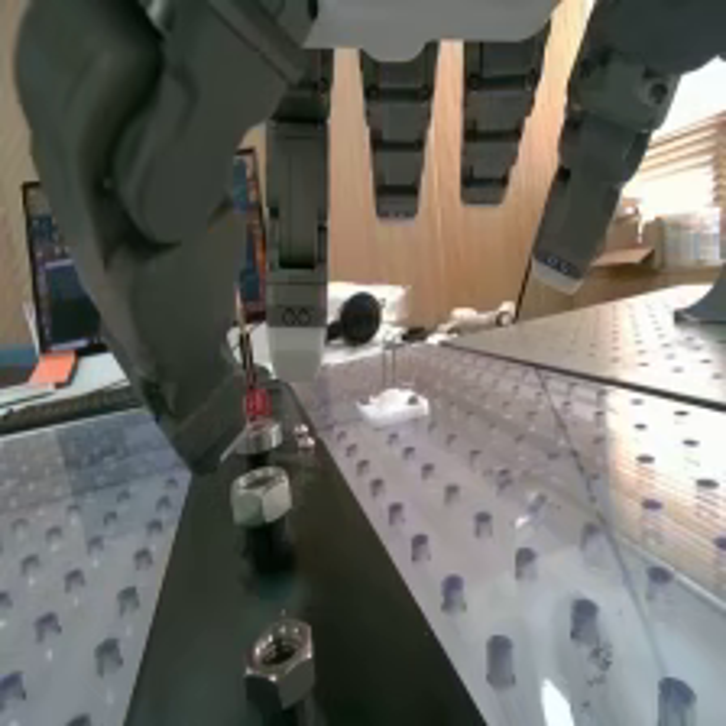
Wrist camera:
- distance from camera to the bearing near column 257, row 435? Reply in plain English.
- It's about 209mm away.
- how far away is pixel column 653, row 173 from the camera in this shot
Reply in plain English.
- It's roughly 2559mm from the lens.
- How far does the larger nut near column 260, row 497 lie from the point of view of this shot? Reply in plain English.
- Approximately 142mm.
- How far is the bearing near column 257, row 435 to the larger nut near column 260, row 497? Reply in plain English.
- Around 70mm, point to point.
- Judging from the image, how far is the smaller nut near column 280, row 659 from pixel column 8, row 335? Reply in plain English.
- The distance is about 3046mm.
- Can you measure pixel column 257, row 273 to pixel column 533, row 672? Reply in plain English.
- Around 1041mm.
